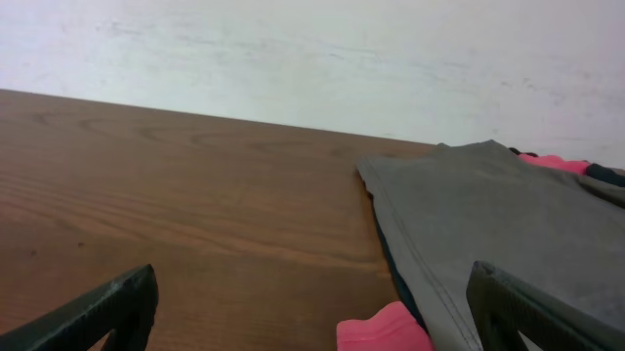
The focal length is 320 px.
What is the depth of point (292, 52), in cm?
53.0
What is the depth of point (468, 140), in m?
0.56
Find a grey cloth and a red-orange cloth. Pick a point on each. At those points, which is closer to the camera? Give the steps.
Grey cloth: at (472, 205), depth ≈ 37.9 cm
Red-orange cloth: at (389, 331), depth ≈ 24.1 cm
Compare the depths: 24.1 < 37.9
Answer: red-orange cloth
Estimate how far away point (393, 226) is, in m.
0.34
